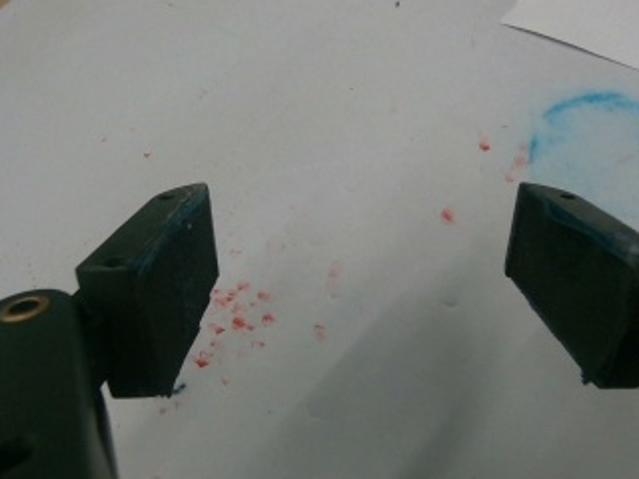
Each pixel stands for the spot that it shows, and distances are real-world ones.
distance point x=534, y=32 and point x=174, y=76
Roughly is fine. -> 164 millimeters
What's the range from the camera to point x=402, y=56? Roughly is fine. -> 176 millimeters
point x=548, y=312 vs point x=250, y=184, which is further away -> point x=250, y=184
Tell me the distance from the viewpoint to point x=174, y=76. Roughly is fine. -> 217 millimeters
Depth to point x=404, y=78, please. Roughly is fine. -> 170 millimeters
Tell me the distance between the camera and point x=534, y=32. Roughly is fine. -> 160 millimeters
